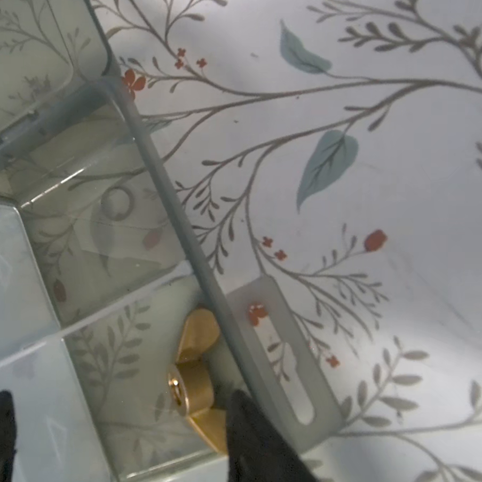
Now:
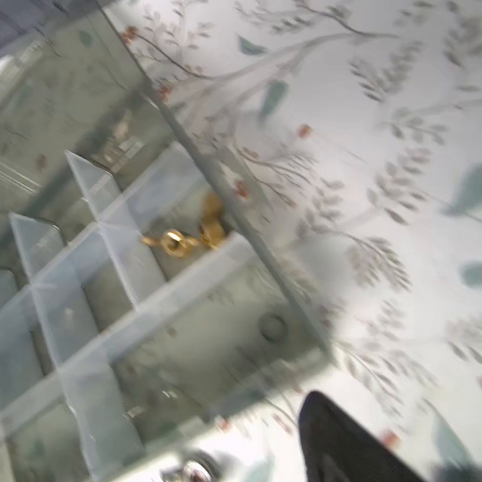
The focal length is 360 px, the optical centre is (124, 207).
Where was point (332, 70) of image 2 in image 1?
[442, 147]
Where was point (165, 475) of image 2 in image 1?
out of view
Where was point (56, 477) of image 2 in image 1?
out of view
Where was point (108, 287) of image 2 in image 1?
out of view
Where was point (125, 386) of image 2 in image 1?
out of view
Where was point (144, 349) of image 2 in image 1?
out of view
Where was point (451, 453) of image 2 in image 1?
out of view
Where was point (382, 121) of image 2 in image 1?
out of view
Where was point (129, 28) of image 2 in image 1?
out of view
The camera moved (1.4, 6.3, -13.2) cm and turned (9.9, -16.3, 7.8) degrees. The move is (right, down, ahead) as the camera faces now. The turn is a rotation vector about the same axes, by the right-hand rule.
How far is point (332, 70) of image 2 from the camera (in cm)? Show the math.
Match in image 1: (442, 147)
Lens distortion: small, but non-square pixels can throw off triangulation
Depth ≈ 22.9 cm
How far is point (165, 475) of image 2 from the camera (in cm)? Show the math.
Match in image 1: out of view, so can't triangulate
Depth ≈ 24.1 cm
